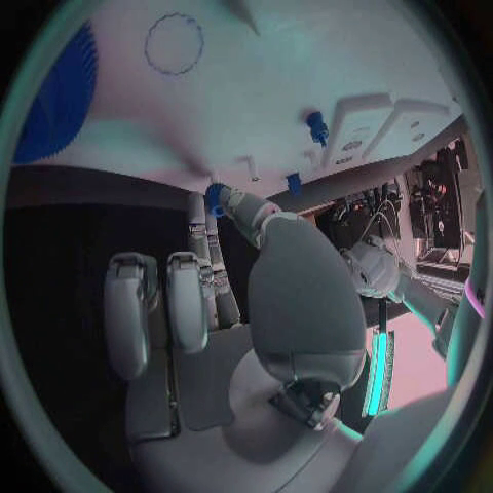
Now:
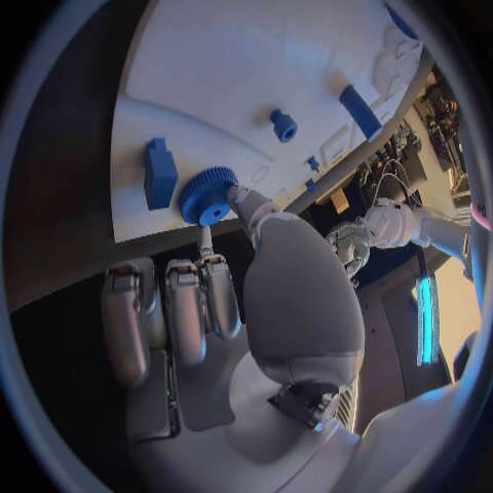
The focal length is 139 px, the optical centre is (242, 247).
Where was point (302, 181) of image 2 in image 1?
[285, 167]
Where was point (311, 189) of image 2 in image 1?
[294, 190]
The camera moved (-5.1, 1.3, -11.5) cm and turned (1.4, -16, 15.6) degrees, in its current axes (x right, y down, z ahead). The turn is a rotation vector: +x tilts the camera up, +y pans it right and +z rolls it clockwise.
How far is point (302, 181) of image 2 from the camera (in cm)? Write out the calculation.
In image 1: (285, 167)
Lens distortion: too large to triangulate
Depth by eye ≈ 26.7 cm
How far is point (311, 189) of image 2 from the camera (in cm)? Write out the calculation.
In image 1: (294, 190)
Lens distortion: too large to triangulate
Depth by eye ≈ 29.0 cm
